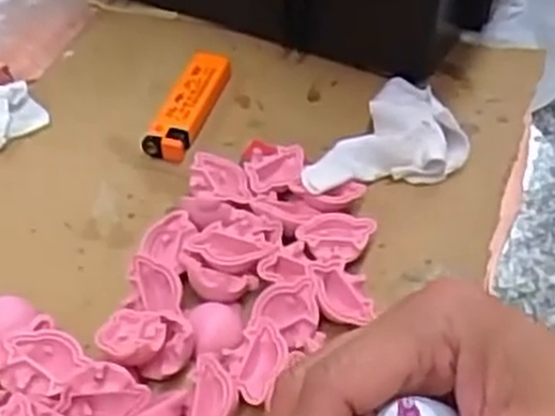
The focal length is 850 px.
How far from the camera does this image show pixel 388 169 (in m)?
0.45

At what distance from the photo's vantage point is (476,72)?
1.738 ft

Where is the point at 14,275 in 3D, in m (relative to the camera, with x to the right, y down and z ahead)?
(-0.124, 0.032, 0.402)

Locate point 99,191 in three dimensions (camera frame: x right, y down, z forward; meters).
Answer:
(-0.090, -0.008, 0.441)

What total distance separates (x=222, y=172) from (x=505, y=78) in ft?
0.65

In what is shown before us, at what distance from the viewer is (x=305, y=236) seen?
0.41 meters

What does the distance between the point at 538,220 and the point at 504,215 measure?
0.02 m

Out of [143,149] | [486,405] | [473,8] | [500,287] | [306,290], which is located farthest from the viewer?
[473,8]

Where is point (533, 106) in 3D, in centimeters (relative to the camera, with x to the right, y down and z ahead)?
(14.8, -5.8, 50.4)

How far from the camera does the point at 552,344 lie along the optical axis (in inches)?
9.70

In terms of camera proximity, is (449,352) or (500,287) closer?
(449,352)

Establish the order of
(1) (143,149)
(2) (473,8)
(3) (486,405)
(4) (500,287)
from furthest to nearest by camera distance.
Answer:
(2) (473,8) → (1) (143,149) → (4) (500,287) → (3) (486,405)

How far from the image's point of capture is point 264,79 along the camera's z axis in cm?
51.6

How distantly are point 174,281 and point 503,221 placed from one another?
0.571ft

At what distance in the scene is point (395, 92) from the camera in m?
0.47

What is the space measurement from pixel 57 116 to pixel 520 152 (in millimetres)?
258

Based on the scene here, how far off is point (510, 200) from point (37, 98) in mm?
267

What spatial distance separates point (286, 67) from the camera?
0.53 m

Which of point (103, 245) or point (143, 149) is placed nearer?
point (103, 245)

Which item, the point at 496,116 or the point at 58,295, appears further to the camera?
the point at 496,116

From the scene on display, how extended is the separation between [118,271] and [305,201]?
3.81 inches

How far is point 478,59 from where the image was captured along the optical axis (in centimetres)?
54.2

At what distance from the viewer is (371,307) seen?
38.3 cm
